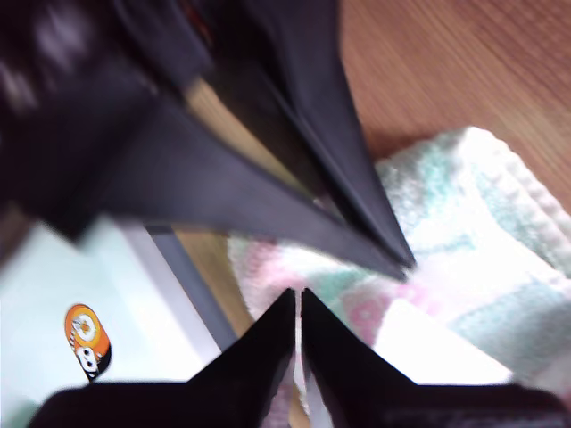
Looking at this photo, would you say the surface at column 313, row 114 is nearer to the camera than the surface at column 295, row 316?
Yes
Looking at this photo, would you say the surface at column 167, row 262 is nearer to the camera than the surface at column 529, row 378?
No
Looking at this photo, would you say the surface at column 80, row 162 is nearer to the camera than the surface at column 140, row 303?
Yes
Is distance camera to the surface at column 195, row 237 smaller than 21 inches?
Yes
